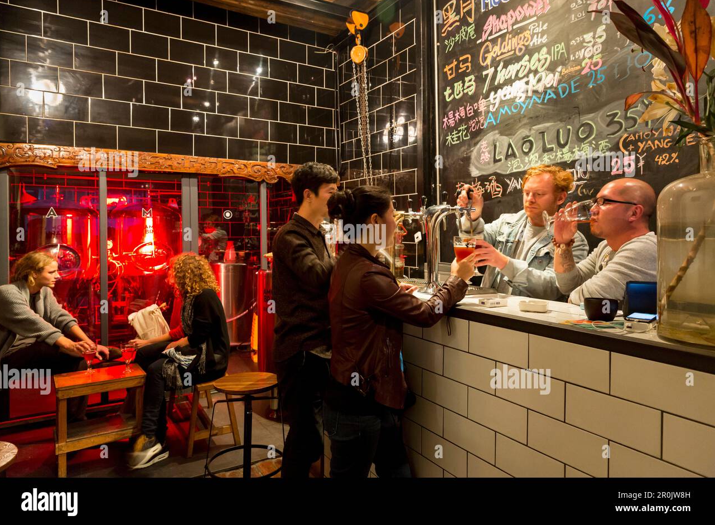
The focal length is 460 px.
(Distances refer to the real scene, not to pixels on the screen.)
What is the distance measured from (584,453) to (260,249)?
3810mm

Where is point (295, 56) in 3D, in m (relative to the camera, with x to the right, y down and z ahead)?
(-0.61, -2.06, 4.55)

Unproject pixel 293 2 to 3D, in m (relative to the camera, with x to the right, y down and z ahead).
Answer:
(-0.55, -2.24, 3.93)

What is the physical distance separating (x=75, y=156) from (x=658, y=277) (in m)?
4.06

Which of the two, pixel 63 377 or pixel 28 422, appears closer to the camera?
pixel 63 377

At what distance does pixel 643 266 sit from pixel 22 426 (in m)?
4.37

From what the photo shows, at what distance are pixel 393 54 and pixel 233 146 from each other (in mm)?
1680

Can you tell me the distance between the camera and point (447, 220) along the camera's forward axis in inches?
131

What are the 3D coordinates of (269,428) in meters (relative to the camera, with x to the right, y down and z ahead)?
(-0.69, 1.30, 3.57)

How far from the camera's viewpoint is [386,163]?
3.92 m

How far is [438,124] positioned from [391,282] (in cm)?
217

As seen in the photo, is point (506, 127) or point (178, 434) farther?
point (178, 434)

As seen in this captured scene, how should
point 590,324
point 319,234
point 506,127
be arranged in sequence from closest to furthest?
point 590,324, point 319,234, point 506,127

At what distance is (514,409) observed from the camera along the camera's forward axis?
1.41 meters

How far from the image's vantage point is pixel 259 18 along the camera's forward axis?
436 centimetres

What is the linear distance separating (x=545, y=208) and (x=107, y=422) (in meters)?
3.17

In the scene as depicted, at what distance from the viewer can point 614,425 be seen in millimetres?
1136

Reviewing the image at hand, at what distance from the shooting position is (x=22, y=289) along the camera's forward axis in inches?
135

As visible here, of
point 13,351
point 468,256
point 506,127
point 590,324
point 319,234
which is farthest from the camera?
point 13,351

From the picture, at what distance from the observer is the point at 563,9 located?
2421 mm

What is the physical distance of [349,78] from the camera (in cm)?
450

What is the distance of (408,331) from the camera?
1.92m

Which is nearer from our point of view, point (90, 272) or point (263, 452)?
point (263, 452)
